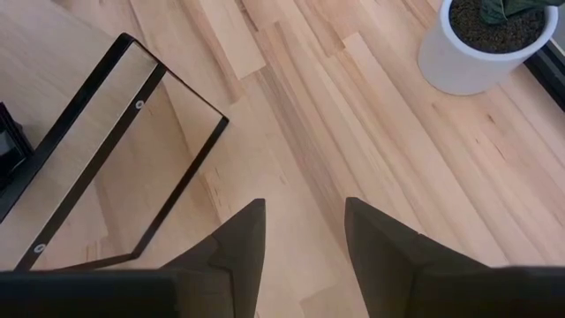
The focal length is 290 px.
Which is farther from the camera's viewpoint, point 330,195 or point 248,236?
point 330,195

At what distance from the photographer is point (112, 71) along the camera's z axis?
7.29 inches

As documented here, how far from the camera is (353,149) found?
329 millimetres

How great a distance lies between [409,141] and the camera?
321 millimetres

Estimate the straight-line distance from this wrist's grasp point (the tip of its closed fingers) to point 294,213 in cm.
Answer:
22.0

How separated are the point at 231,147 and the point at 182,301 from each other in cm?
32.3

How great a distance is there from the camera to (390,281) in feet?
0.23

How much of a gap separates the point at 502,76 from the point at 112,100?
1.188ft

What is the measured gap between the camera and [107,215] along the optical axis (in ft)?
1.19

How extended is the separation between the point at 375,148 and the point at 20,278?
0.32 metres

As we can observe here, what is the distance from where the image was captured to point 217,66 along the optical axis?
0.38 meters

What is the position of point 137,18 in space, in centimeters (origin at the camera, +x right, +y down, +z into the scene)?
(-21.1, -21.0, 41.7)

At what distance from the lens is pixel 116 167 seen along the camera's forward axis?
374mm

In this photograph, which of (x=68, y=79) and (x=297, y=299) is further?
(x=297, y=299)

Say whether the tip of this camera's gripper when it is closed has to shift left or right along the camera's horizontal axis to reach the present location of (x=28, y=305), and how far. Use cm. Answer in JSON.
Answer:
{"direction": "left", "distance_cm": 4.2}

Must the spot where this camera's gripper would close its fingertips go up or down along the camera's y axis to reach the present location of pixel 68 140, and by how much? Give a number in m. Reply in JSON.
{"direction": "up", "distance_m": 0.035}

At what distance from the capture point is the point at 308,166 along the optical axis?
33.3 centimetres

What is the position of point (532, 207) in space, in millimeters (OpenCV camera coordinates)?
(259, 46, 290)

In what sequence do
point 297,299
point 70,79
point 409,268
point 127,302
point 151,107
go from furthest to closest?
1. point 151,107
2. point 297,299
3. point 70,79
4. point 409,268
5. point 127,302

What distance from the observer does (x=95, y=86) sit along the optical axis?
182mm

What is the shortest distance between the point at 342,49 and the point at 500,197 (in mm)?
241

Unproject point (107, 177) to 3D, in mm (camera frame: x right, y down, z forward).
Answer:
(-228, 21, 373)

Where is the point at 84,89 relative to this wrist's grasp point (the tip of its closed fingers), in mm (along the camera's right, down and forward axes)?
(-138, -65, 74)

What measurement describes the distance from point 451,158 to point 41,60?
0.40 meters

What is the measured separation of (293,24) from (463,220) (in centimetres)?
30.8

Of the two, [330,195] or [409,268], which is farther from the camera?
[330,195]

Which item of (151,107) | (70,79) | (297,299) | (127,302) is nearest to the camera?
(127,302)
